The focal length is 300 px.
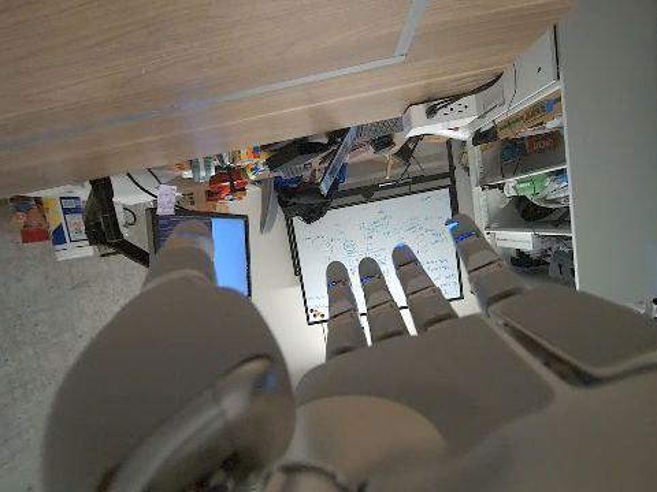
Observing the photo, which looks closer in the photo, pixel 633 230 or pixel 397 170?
pixel 633 230

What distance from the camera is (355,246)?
88.03 inches

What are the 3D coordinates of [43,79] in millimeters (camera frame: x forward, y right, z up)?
(345, -317, 169)

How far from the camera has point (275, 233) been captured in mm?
2439

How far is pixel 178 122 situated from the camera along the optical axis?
20.47 inches

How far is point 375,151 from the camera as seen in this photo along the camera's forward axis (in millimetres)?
1131

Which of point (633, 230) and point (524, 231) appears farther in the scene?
point (524, 231)

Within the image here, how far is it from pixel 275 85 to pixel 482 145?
221.4cm

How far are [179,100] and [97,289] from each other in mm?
1345

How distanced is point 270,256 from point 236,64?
2.127m

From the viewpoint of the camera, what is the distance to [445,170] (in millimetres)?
2231

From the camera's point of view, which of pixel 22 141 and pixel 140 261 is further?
pixel 140 261

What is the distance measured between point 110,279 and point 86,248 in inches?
19.03

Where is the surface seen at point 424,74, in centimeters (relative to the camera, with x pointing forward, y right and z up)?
(51.5, 16.0, 26.0)

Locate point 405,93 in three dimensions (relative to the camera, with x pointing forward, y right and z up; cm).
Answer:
(58.3, 14.5, 26.2)

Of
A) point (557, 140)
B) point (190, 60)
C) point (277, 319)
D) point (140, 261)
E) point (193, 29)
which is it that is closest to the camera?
point (193, 29)

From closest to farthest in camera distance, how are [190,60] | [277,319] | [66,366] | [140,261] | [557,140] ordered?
[190,60]
[140,261]
[66,366]
[557,140]
[277,319]

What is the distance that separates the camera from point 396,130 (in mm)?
968

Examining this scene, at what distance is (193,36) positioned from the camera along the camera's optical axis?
0.322 metres

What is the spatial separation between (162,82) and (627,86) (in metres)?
1.857

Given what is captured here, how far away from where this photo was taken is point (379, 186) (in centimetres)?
218.7

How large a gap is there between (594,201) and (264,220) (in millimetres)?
1694

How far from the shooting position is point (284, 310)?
250.6 centimetres
